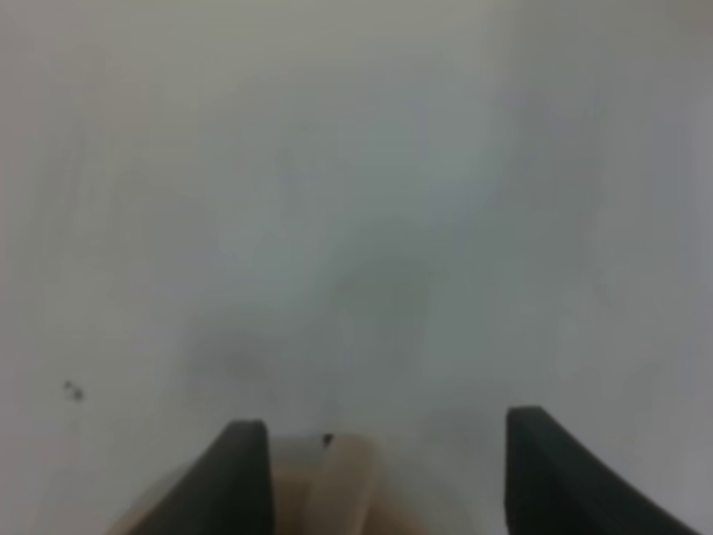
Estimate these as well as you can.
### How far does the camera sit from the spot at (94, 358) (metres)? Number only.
0.179

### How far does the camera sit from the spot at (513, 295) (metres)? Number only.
0.177

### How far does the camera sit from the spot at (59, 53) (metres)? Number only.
0.183

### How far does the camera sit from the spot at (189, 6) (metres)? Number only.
0.182

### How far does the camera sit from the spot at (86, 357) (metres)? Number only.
0.179

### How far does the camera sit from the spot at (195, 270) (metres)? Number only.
0.179

